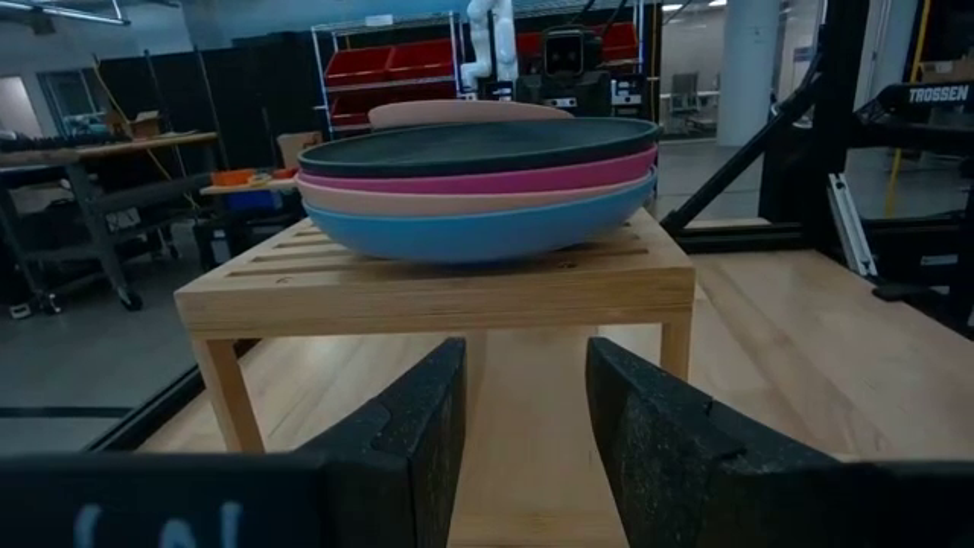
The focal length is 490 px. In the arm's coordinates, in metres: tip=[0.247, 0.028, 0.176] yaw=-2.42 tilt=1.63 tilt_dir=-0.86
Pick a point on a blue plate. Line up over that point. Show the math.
Blue plate: pixel (506, 235)
Going straight down, the gripper lands: below the image
Gap right in the image ~ -0.003 m
Gap up in the image ~ 0.101 m
Image right, in the arm's axes = (cos(yaw), sin(yaw)) = (cos(-2.42), sin(-2.42)) = (-0.751, -0.661)
Image up, in the arm's axes = (-sin(yaw), cos(yaw)) = (0.661, -0.751)
Move = gap right * image right + gap up * image up = -0.003 * (-0.751, -0.661) + 0.101 * (0.661, -0.751) = (0.069, -0.074) m
New position = tip + move = (0.247, 0.028) + (0.069, -0.074) = (0.316, -0.046) m
Distance to move = sqrt(0.069**2 + (-0.074)**2) = 0.101 m
Already lined up (within 0.02 m)? 0.101 >= 0.02, so no
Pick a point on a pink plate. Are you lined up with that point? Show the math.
Pink plate: pixel (611, 172)
Going straight down, the gripper lands: below the image
Gap right in the image ~ 0.043 m
Gap up in the image ~ 0.110 m
Image right, in the arm's axes = (cos(yaw), sin(yaw)) = (cos(-2.42), sin(-2.42)) = (-0.751, -0.661)
Image up, in the arm's axes = (-sin(yaw), cos(yaw)) = (0.661, -0.751)
Move = gap right * image right + gap up * image up = 0.043 * (-0.751, -0.661) + 0.110 * (0.661, -0.751) = (0.040, -0.111) m
New position = tip + move = (0.247, 0.028) + (0.040, -0.111) = (0.287, -0.083) m
Distance to move = sqrt(0.040**2 + (-0.111)**2) = 0.118 m
Lined up (within 0.02 m)? 0.118 >= 0.02, so no
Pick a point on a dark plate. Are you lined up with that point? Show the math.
Dark plate: pixel (495, 137)
Going straight down, the gripper lands: below the image
Gap right in the image ~ -0.004 m
Gap up in the image ~ 0.246 m
Image right, in the arm's axes = (cos(yaw), sin(yaw)) = (cos(-2.42), sin(-2.42)) = (-0.751, -0.661)
Image up, in the arm's axes = (-sin(yaw), cos(yaw)) = (0.661, -0.751)
Move = gap right * image right + gap up * image up = -0.004 * (-0.751, -0.661) + 0.246 * (0.661, -0.751) = (0.166, -0.182) m
New position = tip + move = (0.247, 0.028) + (0.166, -0.182) = (0.413, -0.154) m
Distance to move = sqrt(0.166**2 + (-0.182)**2) = 0.246 m
Lined up (within 0.02 m)? 0.246 >= 0.02, so no
